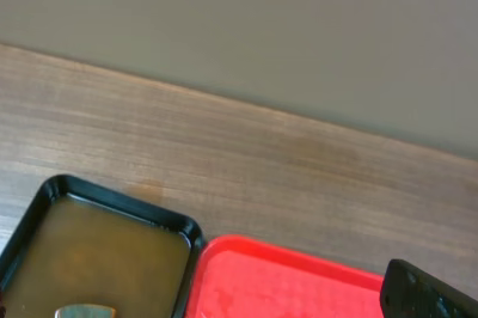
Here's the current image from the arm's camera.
[request] Sideways distance, fingertips to the tray at 286,305? (Unit: inches)
[reply] right by 4.3 in
[request] In the wrist camera's image, what's the vertical gap between the tray at 286,305 and the gripper's pointing direction? (Unit: inches)
[reply] down by 11.0 in
[request] The tray at 286,305 is how far from the camera? (Unit: inches)
[reply] 17.0 in
